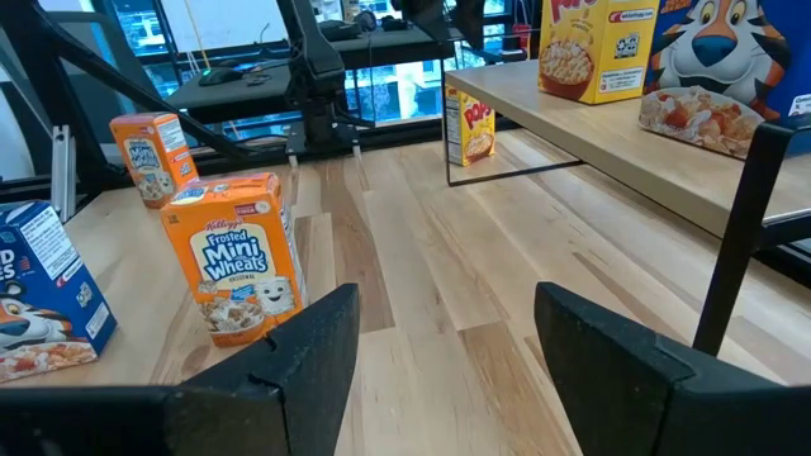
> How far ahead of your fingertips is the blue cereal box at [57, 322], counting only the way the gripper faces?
156 millimeters
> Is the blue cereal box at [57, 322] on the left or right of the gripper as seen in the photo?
Left
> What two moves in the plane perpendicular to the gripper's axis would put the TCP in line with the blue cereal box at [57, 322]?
Left: 270 millimeters / down: 112 millimeters
